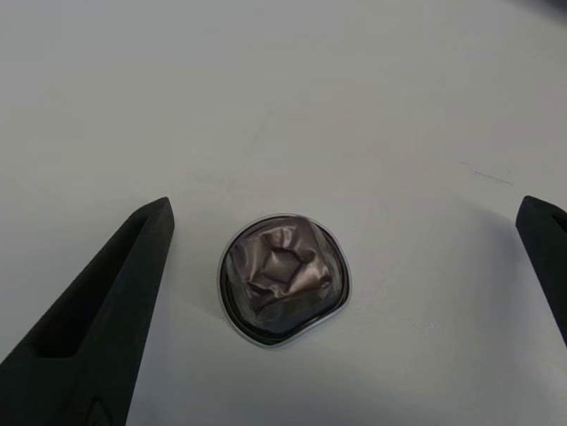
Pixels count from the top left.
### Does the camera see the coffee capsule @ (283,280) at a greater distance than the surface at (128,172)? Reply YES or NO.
NO.

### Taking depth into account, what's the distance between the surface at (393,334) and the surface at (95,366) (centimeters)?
7.7 cm.

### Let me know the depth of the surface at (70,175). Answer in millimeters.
138 mm.

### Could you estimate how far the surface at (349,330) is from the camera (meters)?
0.123 m.

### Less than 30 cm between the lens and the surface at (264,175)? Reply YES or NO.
YES.

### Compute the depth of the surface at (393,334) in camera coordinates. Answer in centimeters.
12.2 cm.

